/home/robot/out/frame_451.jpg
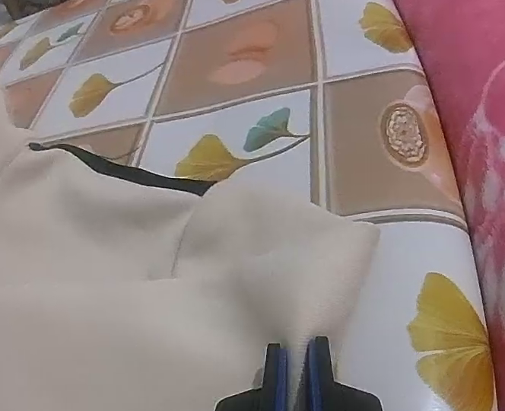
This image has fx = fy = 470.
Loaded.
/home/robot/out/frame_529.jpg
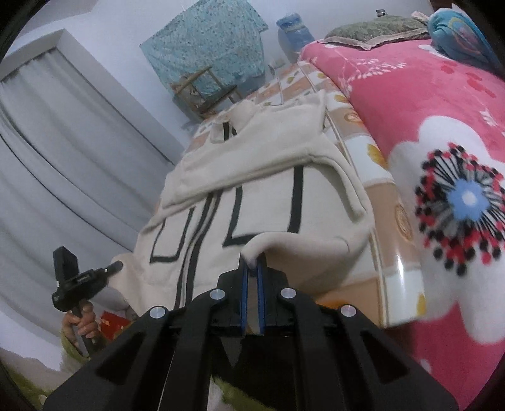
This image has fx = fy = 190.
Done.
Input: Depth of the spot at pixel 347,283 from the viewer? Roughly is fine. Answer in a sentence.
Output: From the lens, the spot at pixel 347,283 is about 147 millimeters away.
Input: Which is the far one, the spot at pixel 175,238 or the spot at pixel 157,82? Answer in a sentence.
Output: Seen from the camera, of the spot at pixel 175,238 and the spot at pixel 157,82 the further one is the spot at pixel 157,82.
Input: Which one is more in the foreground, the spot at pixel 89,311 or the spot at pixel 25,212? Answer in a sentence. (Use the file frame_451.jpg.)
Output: Of the spot at pixel 89,311 and the spot at pixel 25,212, the camera is closer to the spot at pixel 89,311.
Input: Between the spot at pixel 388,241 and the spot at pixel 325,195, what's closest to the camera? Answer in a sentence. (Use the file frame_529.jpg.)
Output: Out of the spot at pixel 388,241 and the spot at pixel 325,195, closest to the camera is the spot at pixel 388,241.
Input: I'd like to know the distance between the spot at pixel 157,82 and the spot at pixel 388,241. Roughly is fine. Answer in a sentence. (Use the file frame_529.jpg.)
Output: The direct distance between the spot at pixel 157,82 and the spot at pixel 388,241 works out to 2493 millimeters.
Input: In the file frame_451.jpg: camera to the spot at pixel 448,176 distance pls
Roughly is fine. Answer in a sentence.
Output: From where the picture was taken, the spot at pixel 448,176 is about 178 millimeters away.
